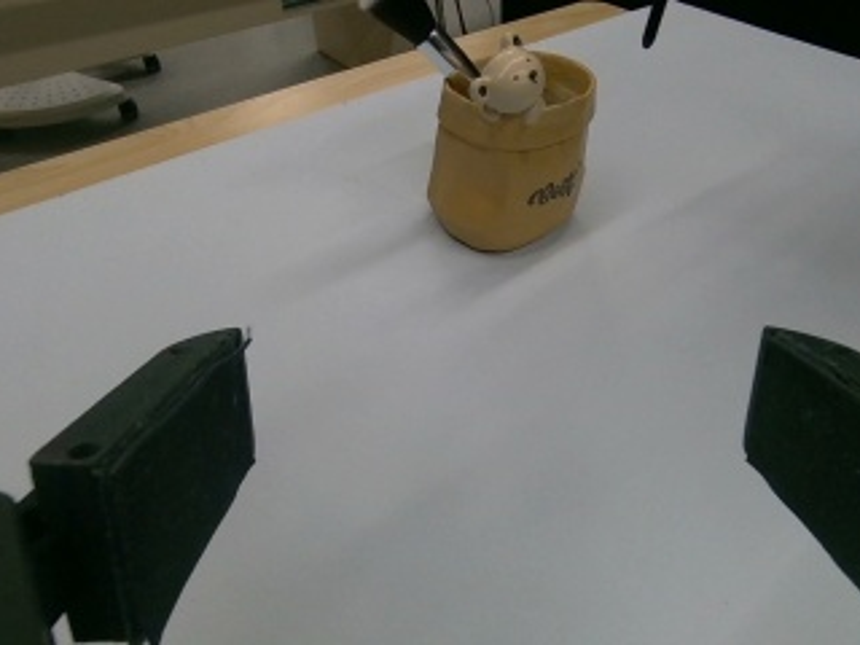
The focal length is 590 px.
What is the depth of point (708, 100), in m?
0.443
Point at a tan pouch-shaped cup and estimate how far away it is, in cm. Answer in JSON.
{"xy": [506, 170], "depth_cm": 27.7}
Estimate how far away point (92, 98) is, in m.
1.623
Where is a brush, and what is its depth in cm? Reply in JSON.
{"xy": [444, 47], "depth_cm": 26.8}
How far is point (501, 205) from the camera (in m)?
0.288
